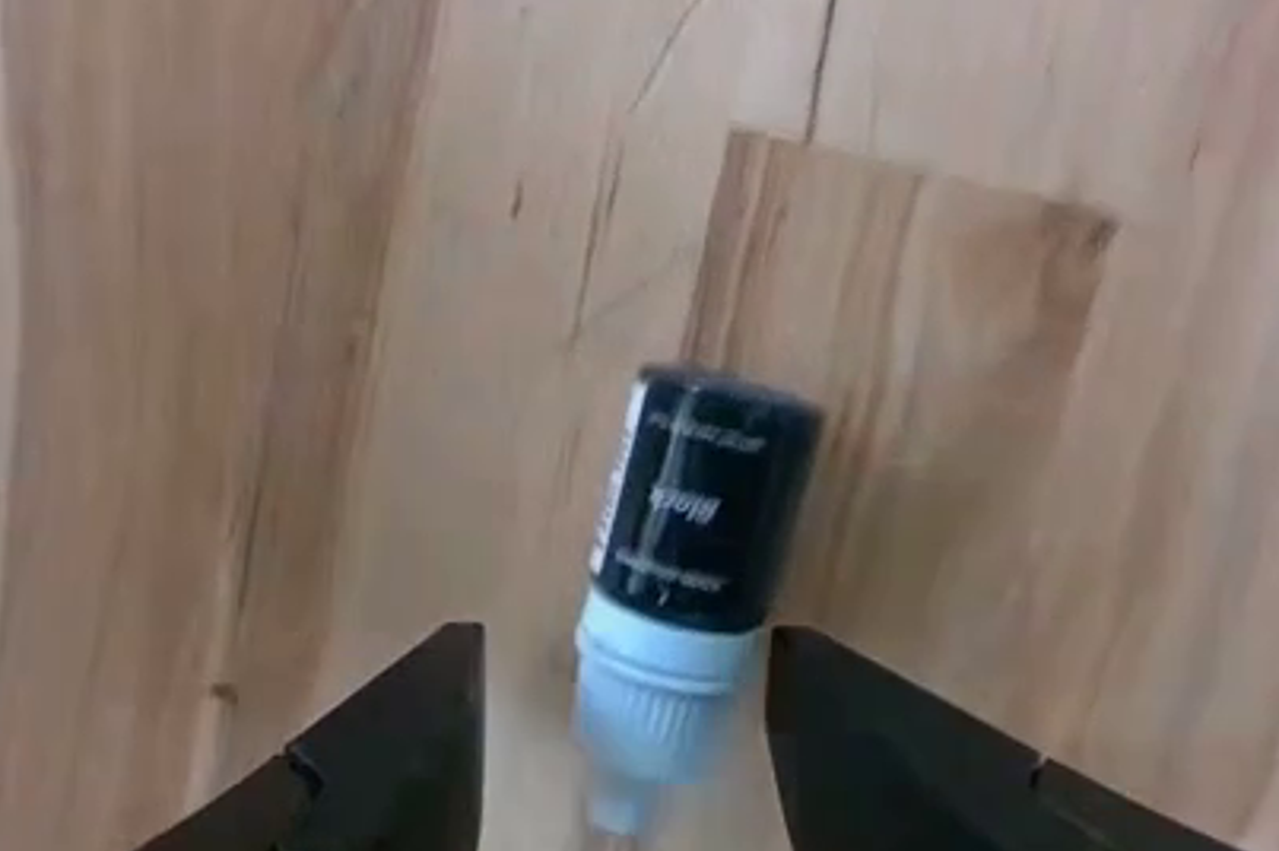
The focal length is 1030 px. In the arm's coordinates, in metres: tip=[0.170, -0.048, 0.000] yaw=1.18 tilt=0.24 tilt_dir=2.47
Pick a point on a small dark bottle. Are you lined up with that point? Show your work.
Small dark bottle: pixel (687, 541)
Going straight down, the gripper lands at: (645, 681)
Gap right in the image: about 0.002 m
Gap up in the image: about 0.017 m
Image right, in the arm's axes = (cos(yaw), sin(yaw)) = (cos(1.18), sin(1.18)) = (0.381, 0.925)
Image up, in the arm's axes = (-sin(yaw), cos(yaw)) = (-0.925, 0.381)
Move = gap right * image right + gap up * image up = 0.002 * (0.381, 0.925) + 0.017 * (-0.925, 0.381) = (-0.015, 0.008) m
Goal = tip + move = (0.170, -0.048) + (-0.015, 0.008) = (0.155, -0.040) m
Distance to move = sqrt((-0.015)^2 + 0.008^2) = 0.017 m
Lined up (within 0.02 m)? 0.017 < 0.02, so yes
